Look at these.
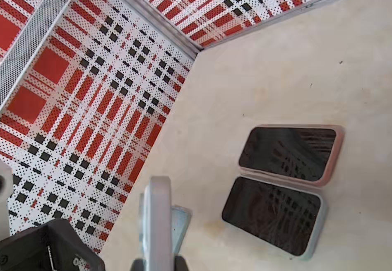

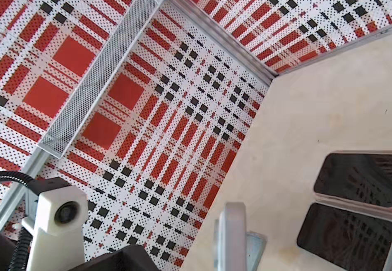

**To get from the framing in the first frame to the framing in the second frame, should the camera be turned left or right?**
left

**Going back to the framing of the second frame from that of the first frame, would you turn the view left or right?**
left

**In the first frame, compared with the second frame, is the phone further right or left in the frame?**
left

